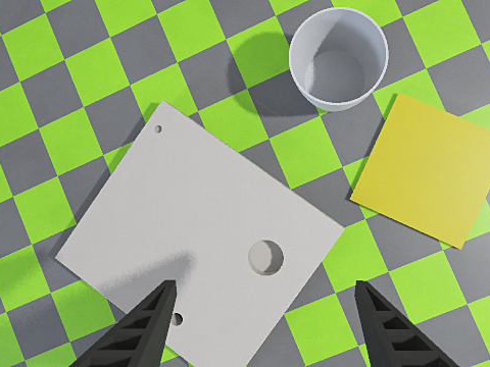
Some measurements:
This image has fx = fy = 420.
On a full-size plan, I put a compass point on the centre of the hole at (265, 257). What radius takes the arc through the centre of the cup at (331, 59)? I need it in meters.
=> about 0.106 meters
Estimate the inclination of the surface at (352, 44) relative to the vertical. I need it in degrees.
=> about 9 degrees
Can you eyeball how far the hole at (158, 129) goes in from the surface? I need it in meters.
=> about 0.003 meters
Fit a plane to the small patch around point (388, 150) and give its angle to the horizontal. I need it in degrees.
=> about 0 degrees
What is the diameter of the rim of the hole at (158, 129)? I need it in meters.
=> about 0.004 meters
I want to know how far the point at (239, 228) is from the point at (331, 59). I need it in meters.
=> about 0.108 meters
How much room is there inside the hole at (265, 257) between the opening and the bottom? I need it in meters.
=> about 0.009 meters
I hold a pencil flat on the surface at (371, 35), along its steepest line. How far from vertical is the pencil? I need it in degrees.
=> about 5 degrees
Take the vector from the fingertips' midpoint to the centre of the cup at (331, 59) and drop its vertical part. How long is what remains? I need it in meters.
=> about 0.096 meters
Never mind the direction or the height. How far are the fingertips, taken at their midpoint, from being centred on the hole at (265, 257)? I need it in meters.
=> about 0.014 meters
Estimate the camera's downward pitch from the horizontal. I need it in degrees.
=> about 80 degrees
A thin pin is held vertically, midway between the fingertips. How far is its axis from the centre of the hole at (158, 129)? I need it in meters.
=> about 0.098 meters
